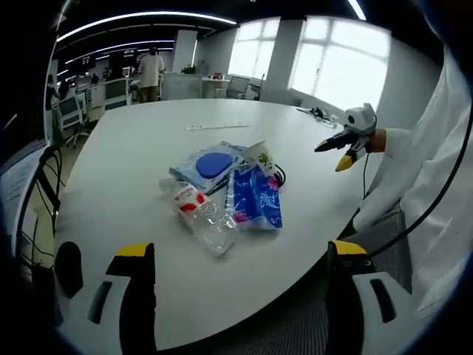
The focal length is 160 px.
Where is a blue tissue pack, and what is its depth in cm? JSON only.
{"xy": [252, 203], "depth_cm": 27.2}
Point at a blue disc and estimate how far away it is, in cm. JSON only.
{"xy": [211, 164], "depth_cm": 37.8}
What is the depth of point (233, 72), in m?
3.820
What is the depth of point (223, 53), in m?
3.898
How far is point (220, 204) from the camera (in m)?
0.303
